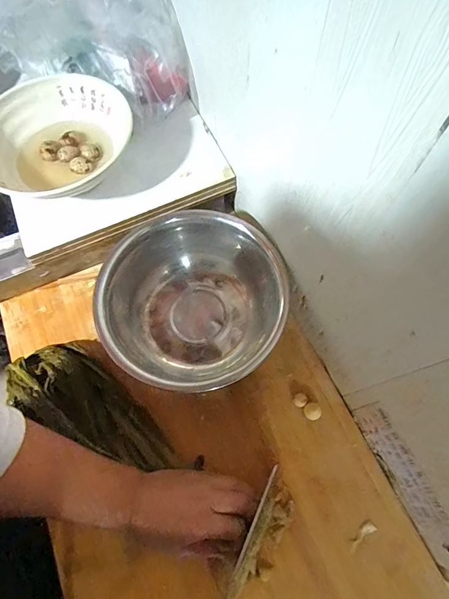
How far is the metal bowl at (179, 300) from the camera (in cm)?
46.2
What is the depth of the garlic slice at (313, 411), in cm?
44.9
